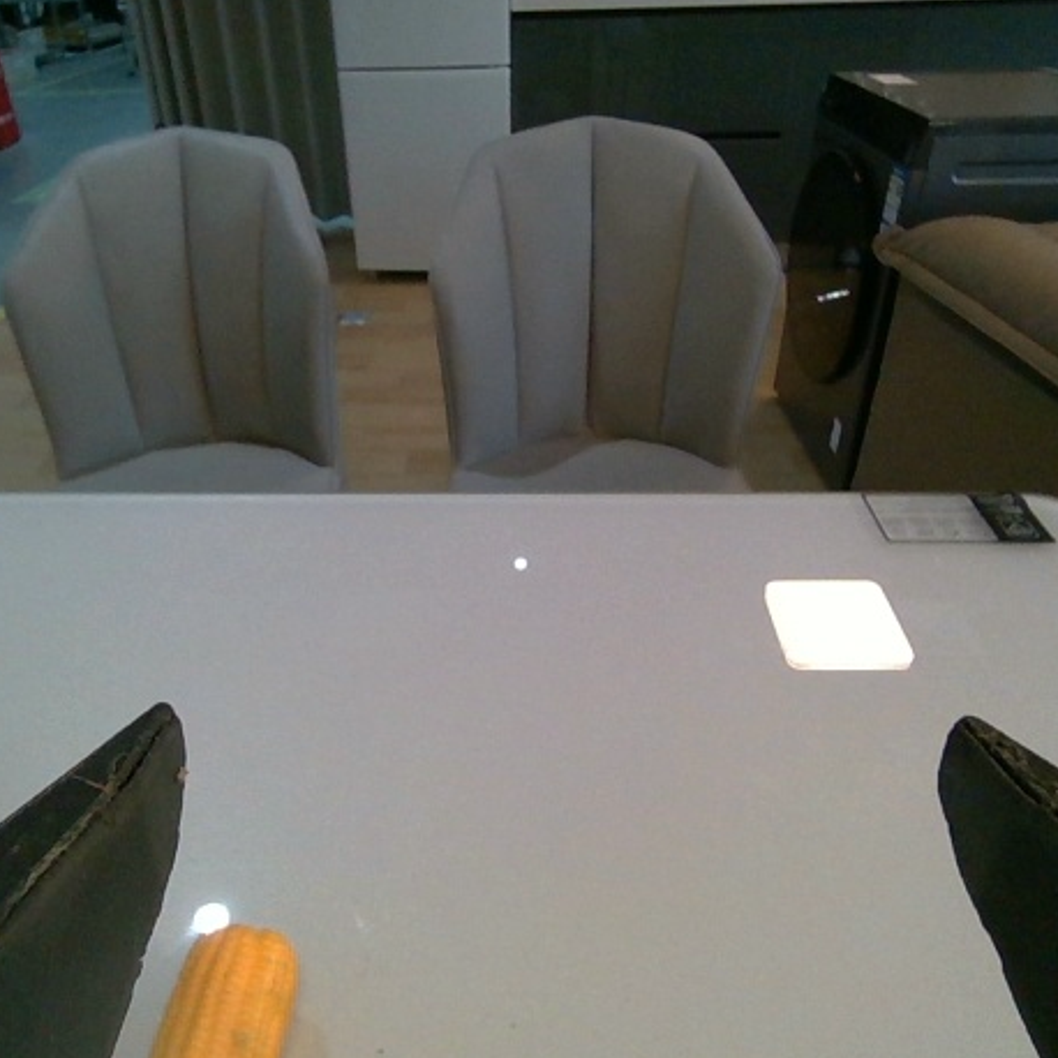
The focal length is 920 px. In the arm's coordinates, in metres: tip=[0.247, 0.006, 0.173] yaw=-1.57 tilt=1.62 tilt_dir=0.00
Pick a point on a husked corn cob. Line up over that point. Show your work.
Husked corn cob: pixel (232, 1006)
Going straight down, the gripper lands: below the image
Offset right in the image: about -0.120 m
Offset up in the image: about 0.167 m
Image right, in the arm's axes = (cos(yaw), sin(yaw)) = (cos(-1.57), sin(-1.57)) = (0.001, -1.000)
Image up, in the arm's axes = (-sin(yaw), cos(yaw)) = (1.000, 0.001)
Move = offset right * image right + offset up * image up = -0.120 * (0.001, -1.000) + 0.167 * (1.000, 0.001) = (0.167, 0.120) m
New position = tip + move = (0.247, 0.006) + (0.167, 0.120) = (0.414, 0.126) m
Distance to move = sqrt(0.167^2 + 0.120^2) = 0.206 m
Lined up before moving (within 0.02 m)? 0.206 >= 0.02, so no
